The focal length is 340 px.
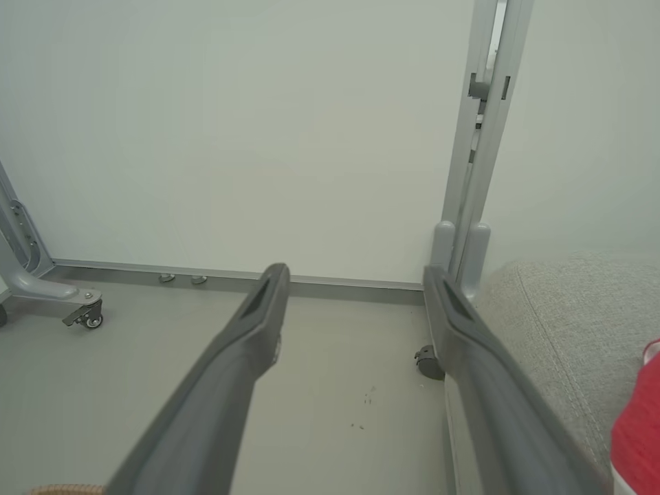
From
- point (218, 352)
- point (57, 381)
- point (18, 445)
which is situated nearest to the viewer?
point (218, 352)

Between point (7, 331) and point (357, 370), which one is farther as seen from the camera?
point (7, 331)

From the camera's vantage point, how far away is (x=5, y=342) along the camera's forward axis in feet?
2.368

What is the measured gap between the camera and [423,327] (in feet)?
2.373

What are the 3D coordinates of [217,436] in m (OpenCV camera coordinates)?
(-0.022, 0.037, 0.066)

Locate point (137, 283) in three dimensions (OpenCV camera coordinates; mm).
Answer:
(-499, 94, 886)

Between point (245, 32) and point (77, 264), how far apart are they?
0.695 m

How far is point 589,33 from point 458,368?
0.629 meters

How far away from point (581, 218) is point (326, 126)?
50.2cm

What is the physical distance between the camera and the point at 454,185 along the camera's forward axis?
2.020 feet

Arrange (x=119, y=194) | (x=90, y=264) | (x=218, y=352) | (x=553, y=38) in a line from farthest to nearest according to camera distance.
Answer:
(x=90, y=264)
(x=119, y=194)
(x=553, y=38)
(x=218, y=352)

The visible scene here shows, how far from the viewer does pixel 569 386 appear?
0.233 metres

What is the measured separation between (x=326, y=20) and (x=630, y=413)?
58.3 cm

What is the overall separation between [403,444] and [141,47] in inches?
30.61

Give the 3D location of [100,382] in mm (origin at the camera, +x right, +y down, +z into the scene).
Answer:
(-426, 251, 629)

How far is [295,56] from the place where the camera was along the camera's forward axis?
545 millimetres

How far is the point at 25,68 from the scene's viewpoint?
2.006 feet

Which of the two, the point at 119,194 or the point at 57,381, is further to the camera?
the point at 119,194

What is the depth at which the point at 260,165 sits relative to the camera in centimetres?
64.7

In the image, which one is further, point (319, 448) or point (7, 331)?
point (7, 331)

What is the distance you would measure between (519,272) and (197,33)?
59.7 centimetres

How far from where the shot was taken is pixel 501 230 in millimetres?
642

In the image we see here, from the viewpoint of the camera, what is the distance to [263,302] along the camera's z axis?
0.313 feet
